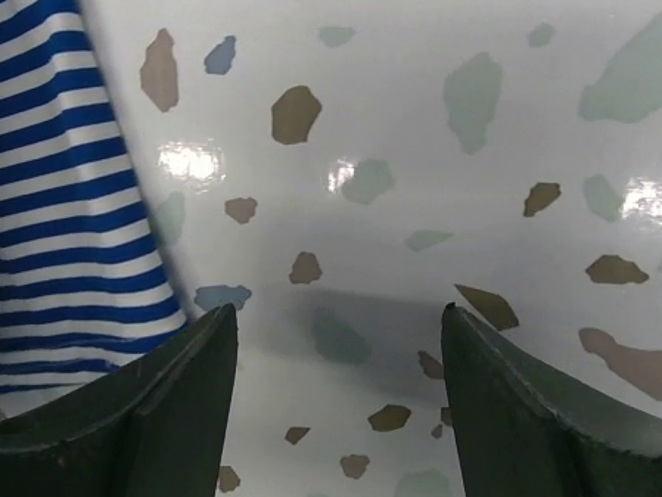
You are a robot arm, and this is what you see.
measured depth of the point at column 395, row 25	13 centimetres
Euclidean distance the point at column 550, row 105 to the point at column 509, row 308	5 centimetres
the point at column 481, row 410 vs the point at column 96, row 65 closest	the point at column 481, row 410
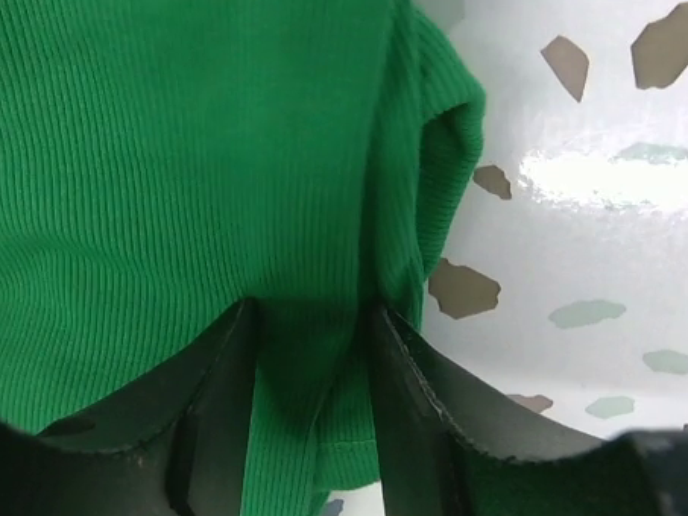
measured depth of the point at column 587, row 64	12 centimetres
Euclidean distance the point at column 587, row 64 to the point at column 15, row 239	13 centimetres
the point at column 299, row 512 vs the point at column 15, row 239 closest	the point at column 15, row 239
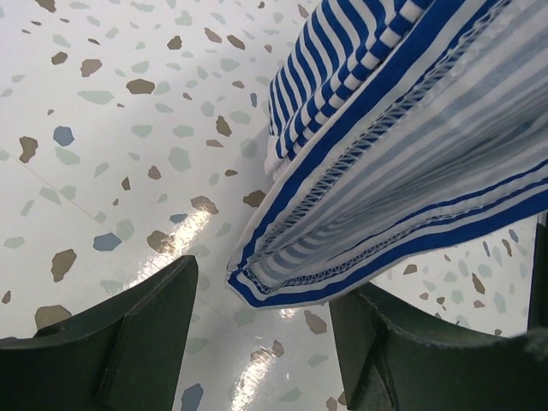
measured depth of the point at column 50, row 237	20 centimetres
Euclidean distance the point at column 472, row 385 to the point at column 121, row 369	7 centimetres
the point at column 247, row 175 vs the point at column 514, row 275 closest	the point at column 247, row 175
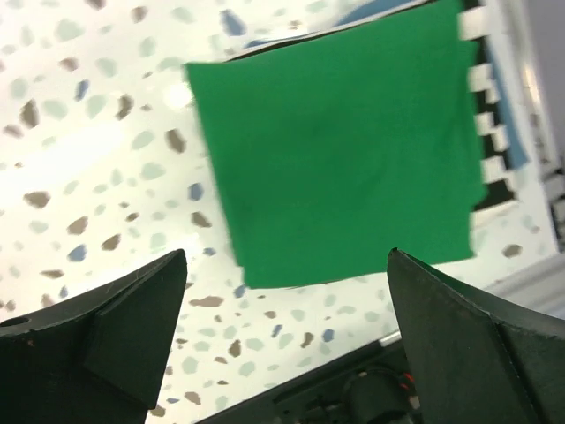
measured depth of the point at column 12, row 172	28 centimetres
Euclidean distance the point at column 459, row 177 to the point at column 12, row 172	36 centimetres
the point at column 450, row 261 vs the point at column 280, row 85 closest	the point at column 280, row 85
